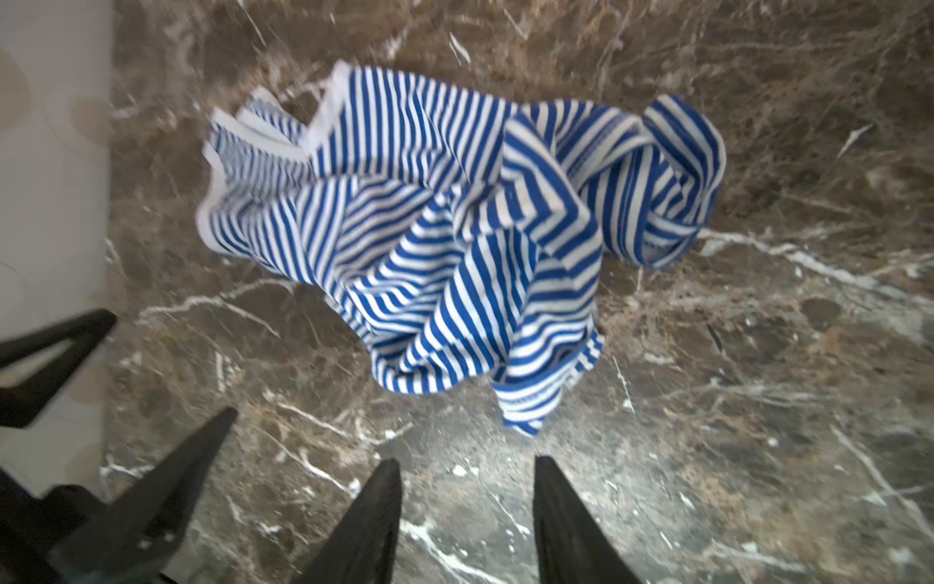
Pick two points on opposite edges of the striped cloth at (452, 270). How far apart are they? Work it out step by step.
True span ≈ 18.8 cm
Endpoints: (440, 390), (471, 90)
Span in the image = √((471 − 440)² + (390 − 90)²) = 302 px
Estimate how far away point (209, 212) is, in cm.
30.1
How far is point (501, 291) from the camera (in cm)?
18.3
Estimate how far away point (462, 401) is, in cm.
24.6
